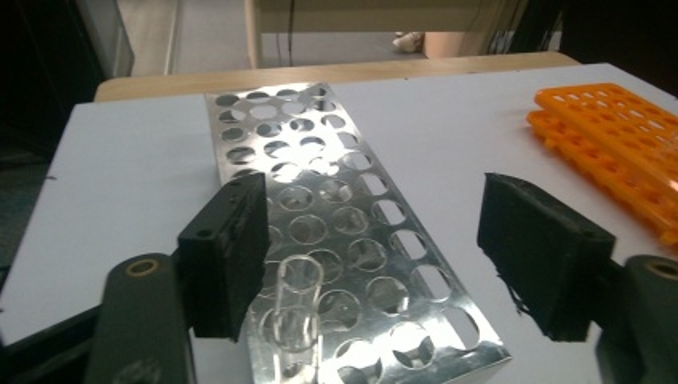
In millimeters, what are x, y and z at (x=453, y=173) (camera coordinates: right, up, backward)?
(113, 18, -343)

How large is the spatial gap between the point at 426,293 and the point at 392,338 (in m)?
0.028

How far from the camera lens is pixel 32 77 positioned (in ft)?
3.497

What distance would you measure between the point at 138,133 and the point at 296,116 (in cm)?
19.2

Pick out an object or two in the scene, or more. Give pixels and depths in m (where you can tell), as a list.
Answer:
- clear tube (295,314)
- silver rack (336,199): 0.198 m

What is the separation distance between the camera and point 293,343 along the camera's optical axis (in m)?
0.137

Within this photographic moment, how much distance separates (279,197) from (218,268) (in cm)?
12.7

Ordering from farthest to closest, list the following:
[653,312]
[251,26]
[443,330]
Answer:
1. [251,26]
2. [443,330]
3. [653,312]

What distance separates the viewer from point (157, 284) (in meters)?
0.062

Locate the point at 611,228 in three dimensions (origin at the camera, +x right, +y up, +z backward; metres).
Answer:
(0.243, -0.032, -0.307)

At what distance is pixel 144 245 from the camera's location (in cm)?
25.1

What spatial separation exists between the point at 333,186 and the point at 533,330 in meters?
0.165

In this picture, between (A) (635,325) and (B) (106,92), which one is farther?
(B) (106,92)

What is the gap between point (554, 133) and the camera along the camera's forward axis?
377 mm

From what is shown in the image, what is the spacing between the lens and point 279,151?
22.5cm

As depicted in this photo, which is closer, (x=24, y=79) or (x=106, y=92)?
(x=106, y=92)

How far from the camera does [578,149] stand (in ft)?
1.169

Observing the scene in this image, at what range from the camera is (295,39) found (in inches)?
87.61
